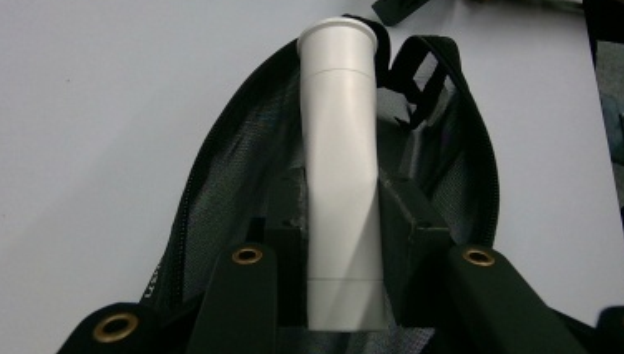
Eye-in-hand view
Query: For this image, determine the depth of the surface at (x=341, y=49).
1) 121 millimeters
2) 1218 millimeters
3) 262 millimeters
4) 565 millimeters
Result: 1
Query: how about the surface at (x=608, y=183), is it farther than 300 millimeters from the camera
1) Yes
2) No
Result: 2
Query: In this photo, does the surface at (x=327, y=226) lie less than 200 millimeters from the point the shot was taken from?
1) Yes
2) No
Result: 1
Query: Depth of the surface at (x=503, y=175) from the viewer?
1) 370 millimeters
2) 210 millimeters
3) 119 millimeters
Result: 2
